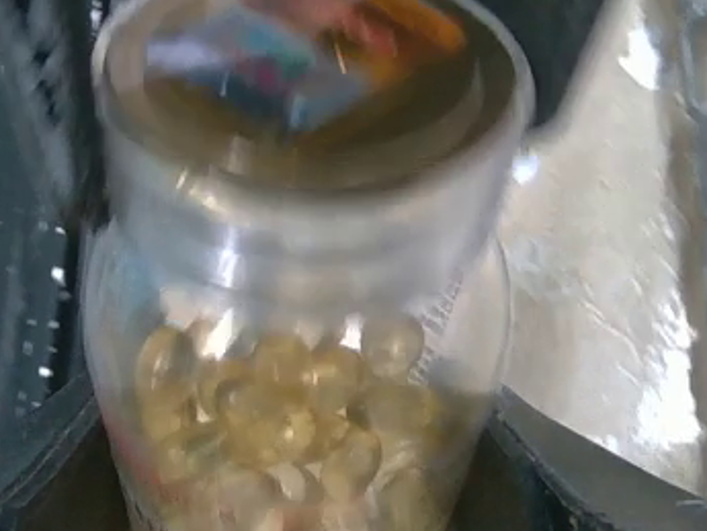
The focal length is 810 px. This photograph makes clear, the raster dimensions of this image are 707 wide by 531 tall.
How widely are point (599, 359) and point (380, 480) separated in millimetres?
147

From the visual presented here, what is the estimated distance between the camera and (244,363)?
94mm

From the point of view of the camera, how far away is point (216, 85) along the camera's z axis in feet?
0.294

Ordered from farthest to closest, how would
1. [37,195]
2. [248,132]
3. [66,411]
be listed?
[37,195]
[66,411]
[248,132]

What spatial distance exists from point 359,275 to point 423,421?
0.023m

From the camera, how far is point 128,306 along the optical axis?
0.099 m

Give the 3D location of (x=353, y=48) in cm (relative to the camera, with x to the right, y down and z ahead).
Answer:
(0.0, -2.4, 8.8)

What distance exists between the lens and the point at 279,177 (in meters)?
0.088

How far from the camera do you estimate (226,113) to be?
0.291 ft

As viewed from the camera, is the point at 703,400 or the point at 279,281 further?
the point at 703,400

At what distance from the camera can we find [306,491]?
0.098m

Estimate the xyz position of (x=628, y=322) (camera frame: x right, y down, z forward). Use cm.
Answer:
(7.7, 1.6, 23.2)

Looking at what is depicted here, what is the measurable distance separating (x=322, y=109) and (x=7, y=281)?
0.224 meters

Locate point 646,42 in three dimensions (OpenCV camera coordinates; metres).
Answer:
(0.083, -0.064, 0.235)

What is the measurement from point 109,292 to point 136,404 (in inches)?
0.58

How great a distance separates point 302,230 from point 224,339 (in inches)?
0.64

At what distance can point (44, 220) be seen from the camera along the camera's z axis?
0.898 feet

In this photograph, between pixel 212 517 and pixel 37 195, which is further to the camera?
pixel 37 195

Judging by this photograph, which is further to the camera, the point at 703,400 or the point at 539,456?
the point at 703,400

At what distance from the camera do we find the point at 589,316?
0.768ft

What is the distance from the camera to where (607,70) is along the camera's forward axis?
237mm

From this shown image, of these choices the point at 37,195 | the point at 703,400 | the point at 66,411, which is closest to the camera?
the point at 66,411

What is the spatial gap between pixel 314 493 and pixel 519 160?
0.164 meters
